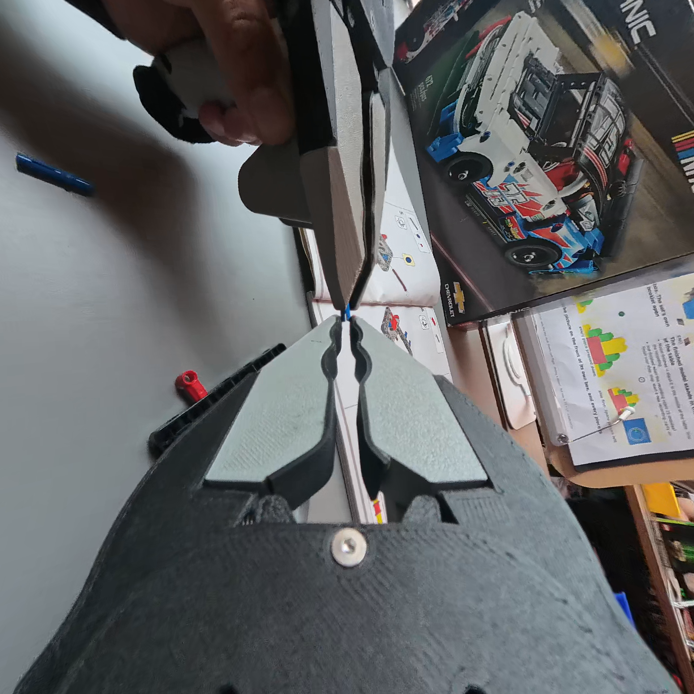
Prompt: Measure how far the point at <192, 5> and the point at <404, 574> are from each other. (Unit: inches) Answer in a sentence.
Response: The point at <192, 5> and the point at <404, 574> sit about 7.0 in from each other.

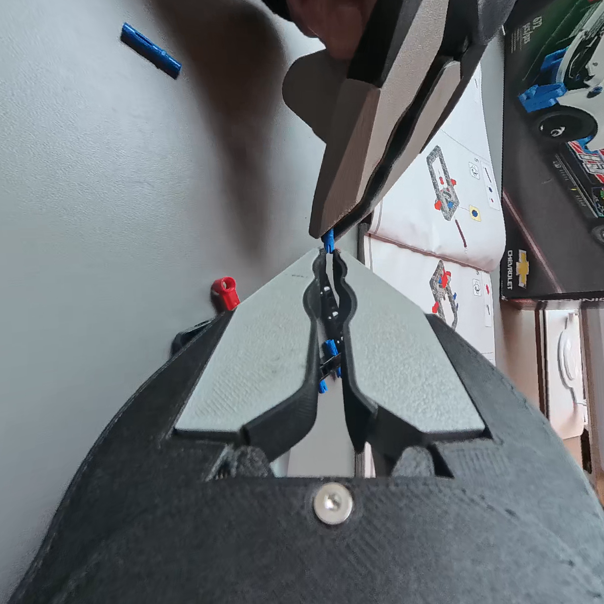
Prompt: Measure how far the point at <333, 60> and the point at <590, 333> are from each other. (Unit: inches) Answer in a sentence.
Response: The point at <333, 60> and the point at <590, 333> sit about 15.7 in from each other.

